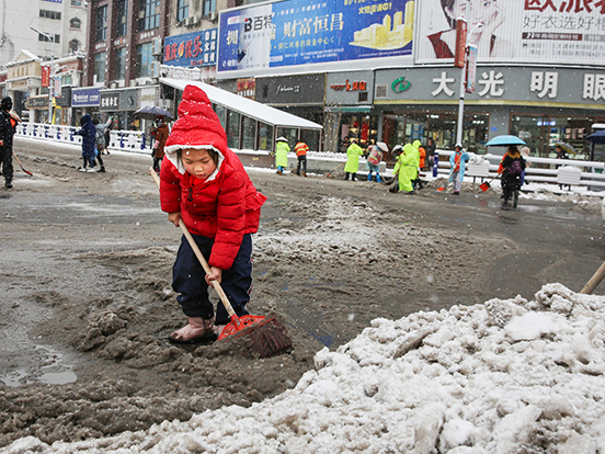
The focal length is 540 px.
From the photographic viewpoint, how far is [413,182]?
17.4 meters

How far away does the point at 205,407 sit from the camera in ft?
8.29

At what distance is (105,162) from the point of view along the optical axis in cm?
2010

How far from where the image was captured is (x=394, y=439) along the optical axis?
2039 mm

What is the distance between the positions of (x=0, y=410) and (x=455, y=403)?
78.8 inches

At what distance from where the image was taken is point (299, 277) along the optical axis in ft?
16.5

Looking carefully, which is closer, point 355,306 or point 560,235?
point 355,306

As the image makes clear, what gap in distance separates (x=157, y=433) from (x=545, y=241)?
697 cm

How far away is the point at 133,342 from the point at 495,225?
24.7ft

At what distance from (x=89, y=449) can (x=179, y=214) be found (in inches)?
65.9

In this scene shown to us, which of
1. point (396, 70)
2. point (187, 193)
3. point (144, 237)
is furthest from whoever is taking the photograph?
point (396, 70)

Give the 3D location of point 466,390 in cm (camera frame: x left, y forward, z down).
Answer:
(-69, 227, 69)

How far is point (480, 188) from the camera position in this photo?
57.0 ft

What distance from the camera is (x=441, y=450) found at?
77.4 inches

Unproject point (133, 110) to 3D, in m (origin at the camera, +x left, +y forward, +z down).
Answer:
(12.83, 41.44, -8.86)

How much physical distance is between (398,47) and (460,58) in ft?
15.4

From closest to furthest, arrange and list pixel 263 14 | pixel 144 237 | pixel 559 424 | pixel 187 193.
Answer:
pixel 559 424 < pixel 187 193 < pixel 144 237 < pixel 263 14

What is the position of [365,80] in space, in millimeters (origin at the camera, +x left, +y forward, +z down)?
(-3071, 26258, -7118)

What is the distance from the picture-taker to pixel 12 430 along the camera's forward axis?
2.31 metres

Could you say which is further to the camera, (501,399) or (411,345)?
(411,345)

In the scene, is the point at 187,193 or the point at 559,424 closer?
the point at 559,424

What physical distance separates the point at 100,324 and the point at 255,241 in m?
2.92

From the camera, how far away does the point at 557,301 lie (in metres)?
3.14
